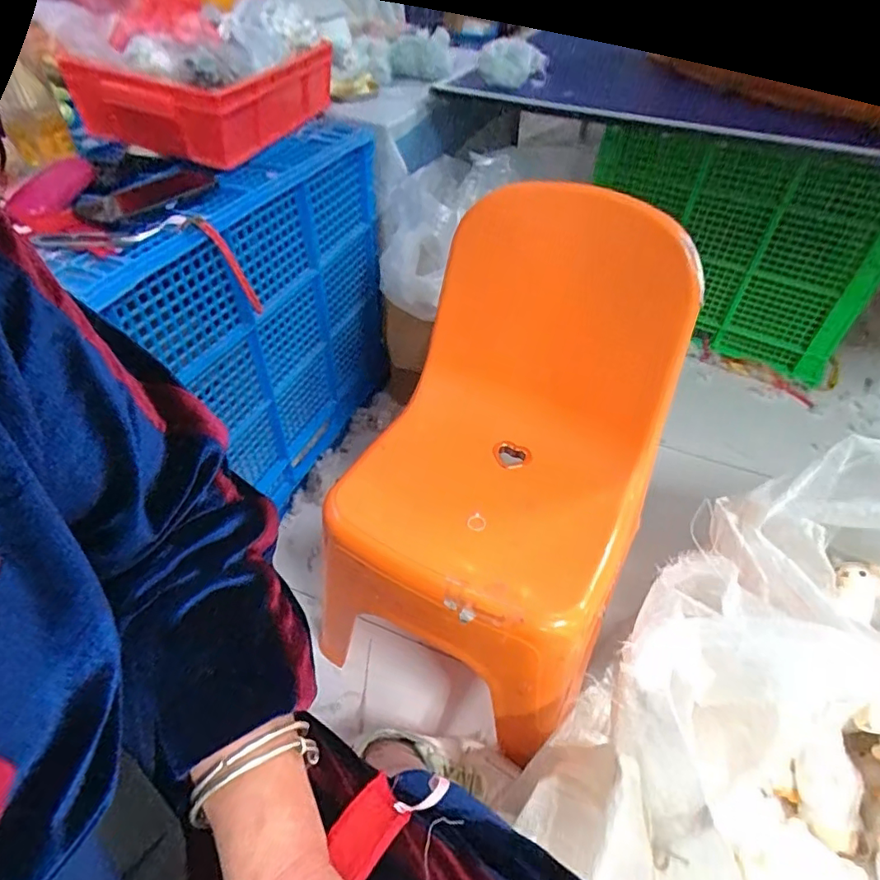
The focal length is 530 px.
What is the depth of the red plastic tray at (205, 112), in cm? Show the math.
Opposite edges: (77, 112), (330, 102)
Physical span ≈ 37.1 cm
Span in the image = √((330 − 77)² + (112 − 102)²) = 253 px
Distance from the camera = focal length × physical span ÷ span in the image = 530 × 37.1 ÷ 253 = 77.7 cm
